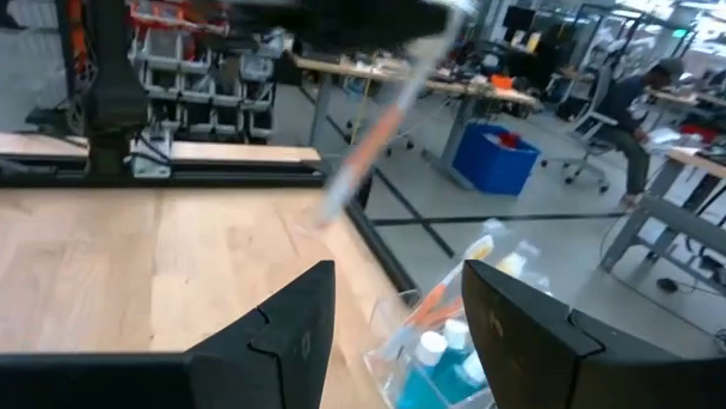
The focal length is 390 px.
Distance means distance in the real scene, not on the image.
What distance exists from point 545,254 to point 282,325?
2.685m

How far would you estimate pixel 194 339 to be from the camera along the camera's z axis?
0.394m

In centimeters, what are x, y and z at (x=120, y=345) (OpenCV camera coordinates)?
(-23.7, 13.7, 36.9)

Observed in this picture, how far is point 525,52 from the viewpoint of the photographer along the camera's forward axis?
482.0cm

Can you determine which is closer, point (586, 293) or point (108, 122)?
point (108, 122)

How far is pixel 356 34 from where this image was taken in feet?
0.713

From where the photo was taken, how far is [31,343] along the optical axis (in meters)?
0.351

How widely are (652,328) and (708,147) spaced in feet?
3.559

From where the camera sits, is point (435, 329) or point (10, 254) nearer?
point (435, 329)

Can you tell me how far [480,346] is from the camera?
9.2 cm

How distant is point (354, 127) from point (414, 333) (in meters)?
3.316

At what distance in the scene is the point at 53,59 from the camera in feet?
7.309

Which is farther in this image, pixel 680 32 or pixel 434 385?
pixel 680 32

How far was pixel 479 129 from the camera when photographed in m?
3.173

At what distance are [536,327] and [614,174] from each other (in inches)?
196.72

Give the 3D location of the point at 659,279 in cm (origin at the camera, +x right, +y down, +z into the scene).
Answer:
(193.5, 48.7, 248.9)

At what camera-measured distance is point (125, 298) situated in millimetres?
418
